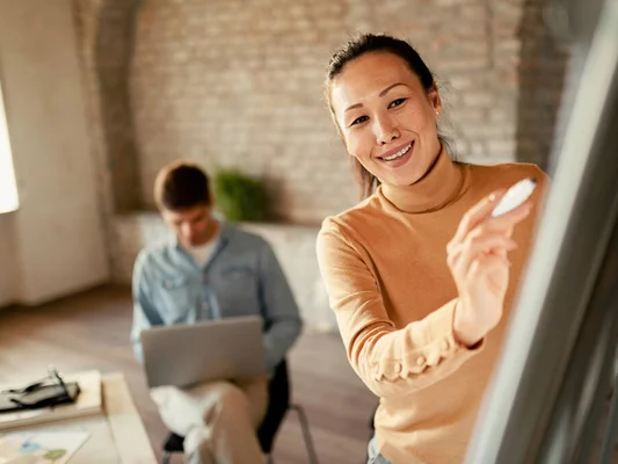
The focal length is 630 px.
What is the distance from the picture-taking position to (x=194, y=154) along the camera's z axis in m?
5.10

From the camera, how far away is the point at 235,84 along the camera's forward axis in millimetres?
4724

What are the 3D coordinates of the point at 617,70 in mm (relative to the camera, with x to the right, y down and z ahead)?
(161, -84, 327)

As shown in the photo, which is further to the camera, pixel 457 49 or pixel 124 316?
pixel 124 316

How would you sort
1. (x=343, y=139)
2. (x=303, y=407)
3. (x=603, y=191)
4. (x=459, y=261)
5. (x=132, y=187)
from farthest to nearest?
(x=132, y=187) > (x=303, y=407) > (x=343, y=139) > (x=459, y=261) > (x=603, y=191)

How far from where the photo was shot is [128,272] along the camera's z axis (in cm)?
534

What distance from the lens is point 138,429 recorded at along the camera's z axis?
1570 millimetres

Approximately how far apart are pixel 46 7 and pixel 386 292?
4.72 metres

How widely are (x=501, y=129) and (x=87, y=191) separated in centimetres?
341

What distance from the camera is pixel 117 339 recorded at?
4.16 metres

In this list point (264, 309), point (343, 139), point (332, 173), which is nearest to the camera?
point (343, 139)

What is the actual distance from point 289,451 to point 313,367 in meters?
0.89

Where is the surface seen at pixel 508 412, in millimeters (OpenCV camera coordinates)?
(110, 99, 345)

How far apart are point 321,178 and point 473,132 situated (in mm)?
1210

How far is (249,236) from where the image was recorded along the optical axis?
221cm

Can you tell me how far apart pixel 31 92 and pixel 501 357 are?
4.95m

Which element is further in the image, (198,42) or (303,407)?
(198,42)

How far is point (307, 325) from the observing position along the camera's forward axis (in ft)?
13.9

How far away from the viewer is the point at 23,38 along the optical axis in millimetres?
4483

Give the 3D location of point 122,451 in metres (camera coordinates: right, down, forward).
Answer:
(-0.44, 0.52, 1.46)

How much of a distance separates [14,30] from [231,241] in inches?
127

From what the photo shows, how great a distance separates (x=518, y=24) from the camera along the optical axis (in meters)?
3.30

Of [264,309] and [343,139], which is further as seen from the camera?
[264,309]
